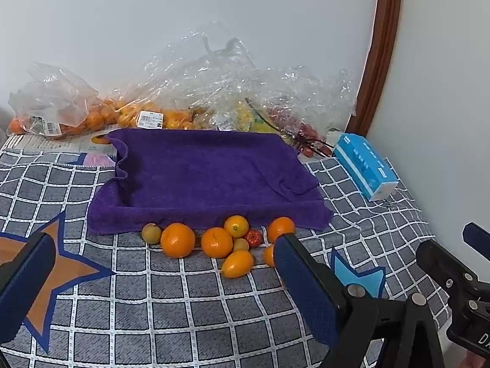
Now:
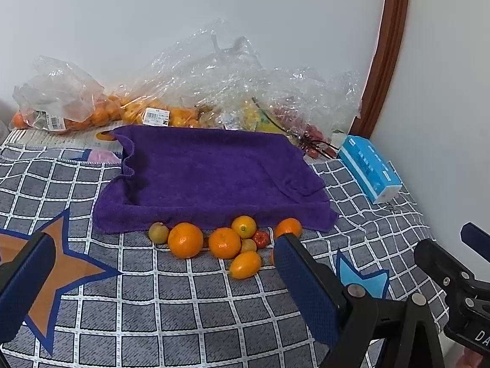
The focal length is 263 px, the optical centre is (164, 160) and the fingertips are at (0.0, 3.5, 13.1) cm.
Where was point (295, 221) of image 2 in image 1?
[288, 219]
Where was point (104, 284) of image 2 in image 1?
[97, 284]
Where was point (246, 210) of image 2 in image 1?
[239, 210]
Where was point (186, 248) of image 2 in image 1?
[178, 247]
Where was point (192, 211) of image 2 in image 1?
[184, 212]
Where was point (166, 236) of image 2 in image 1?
[158, 236]
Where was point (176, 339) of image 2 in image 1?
[168, 337]
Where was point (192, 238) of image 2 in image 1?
[184, 238]
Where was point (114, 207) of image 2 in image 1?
[107, 209]
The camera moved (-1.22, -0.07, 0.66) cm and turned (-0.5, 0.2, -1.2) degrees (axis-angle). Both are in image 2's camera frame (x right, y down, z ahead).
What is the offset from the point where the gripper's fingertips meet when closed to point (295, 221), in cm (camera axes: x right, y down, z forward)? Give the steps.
Match in image 1: (288, 219)
Lens distortion: too large to triangulate
Estimated depth ≈ 32.1 cm
Right of the camera ≈ 17.9 cm
Down from the camera ≈ 8.4 cm
From the fingertips = (right, down, depth) - fingertips = (17.9, 8.4, 32.1) - (0.0, 3.5, 13.1) = (17.9, 4.9, 19.0) cm
Would the fingertips close on that exact spot? no
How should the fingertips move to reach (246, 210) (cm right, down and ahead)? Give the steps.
Match in image 1: (239, 210)
Lens distortion: too large to triangulate
Estimated depth ≈ 33.7 cm
Right of the camera ≈ 11.0 cm
Down from the camera ≈ 6.8 cm
From the fingertips = (right, down, depth) - fingertips = (11.0, 6.8, 33.7) - (0.0, 3.5, 13.1) = (11.0, 3.3, 20.6) cm
Would the fingertips close on that exact spot? no
